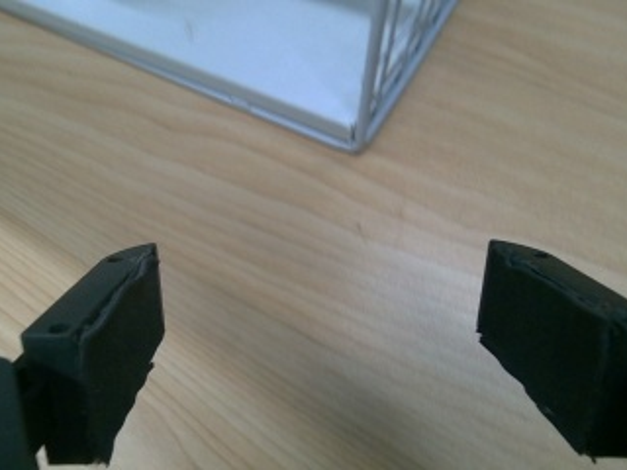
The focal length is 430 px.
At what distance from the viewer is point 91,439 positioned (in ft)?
0.199

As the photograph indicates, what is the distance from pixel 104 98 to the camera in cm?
19.8

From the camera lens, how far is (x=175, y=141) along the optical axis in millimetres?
185

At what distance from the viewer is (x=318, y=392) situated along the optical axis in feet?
0.445

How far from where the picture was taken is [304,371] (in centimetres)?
13.9

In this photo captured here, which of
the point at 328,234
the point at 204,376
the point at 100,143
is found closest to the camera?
the point at 204,376

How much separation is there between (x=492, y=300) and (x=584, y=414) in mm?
25

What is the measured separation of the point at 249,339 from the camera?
14.3 centimetres

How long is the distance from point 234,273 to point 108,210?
6.0cm

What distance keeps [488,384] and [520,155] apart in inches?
3.85

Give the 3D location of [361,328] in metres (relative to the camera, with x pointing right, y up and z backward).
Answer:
(0.016, -0.032, -0.146)

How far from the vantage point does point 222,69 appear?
7.37 inches

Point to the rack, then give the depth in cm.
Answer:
(355, 96), 17.8 cm

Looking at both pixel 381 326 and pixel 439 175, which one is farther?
pixel 439 175

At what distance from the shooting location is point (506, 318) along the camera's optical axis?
86mm

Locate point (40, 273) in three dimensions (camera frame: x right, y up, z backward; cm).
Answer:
(-10.3, -1.4, -15.3)

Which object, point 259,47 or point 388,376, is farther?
point 259,47

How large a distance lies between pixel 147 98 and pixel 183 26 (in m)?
0.040
